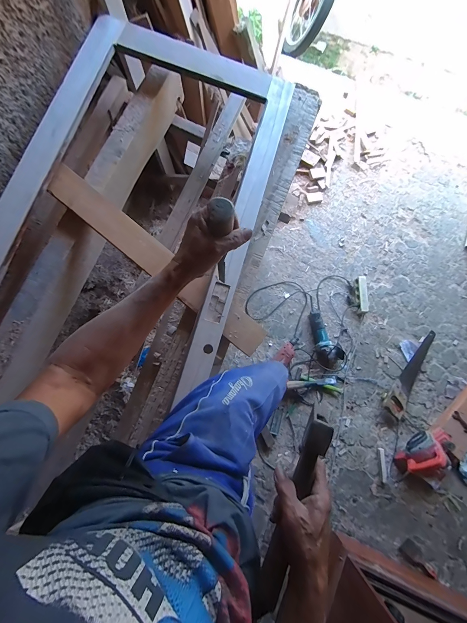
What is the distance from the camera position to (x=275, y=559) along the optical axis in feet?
1.254

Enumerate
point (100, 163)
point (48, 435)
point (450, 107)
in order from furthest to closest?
1. point (450, 107)
2. point (100, 163)
3. point (48, 435)

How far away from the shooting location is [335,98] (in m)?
1.694

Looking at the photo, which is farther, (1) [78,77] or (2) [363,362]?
(2) [363,362]

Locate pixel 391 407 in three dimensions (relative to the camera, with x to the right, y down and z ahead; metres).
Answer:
(0.760, 0.460, 1.287)

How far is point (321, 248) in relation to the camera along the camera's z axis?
4.904 ft

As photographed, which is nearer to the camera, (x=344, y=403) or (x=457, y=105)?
(x=344, y=403)

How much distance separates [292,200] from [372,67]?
1315 mm

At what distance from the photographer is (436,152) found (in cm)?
165.7

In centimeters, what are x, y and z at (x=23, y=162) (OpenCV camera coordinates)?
(-50.8, -36.1, 64.6)

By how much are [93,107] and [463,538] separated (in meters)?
2.259

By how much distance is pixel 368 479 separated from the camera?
1235 millimetres

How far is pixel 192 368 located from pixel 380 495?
121.8cm

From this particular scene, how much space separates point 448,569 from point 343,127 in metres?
2.356

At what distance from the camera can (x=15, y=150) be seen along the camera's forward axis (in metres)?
0.724

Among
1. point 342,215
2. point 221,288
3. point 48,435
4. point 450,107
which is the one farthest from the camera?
point 450,107

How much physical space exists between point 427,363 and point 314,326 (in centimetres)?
61.5

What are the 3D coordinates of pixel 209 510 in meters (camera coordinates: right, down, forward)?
(-0.033, 0.275, 0.371)

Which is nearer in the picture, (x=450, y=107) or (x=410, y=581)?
(x=410, y=581)

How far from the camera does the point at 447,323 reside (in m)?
1.440

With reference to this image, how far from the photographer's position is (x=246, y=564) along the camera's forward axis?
1.170ft

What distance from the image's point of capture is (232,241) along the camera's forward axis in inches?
15.47

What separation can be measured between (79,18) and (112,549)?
4.128ft
